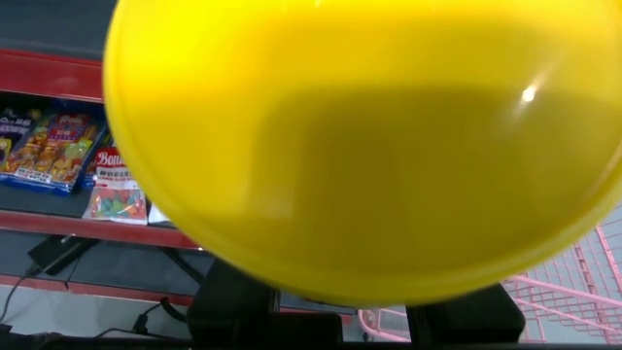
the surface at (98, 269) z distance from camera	98cm
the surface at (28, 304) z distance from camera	100cm
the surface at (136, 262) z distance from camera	100cm
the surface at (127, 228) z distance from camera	66cm
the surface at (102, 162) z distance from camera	68cm
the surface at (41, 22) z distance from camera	32cm
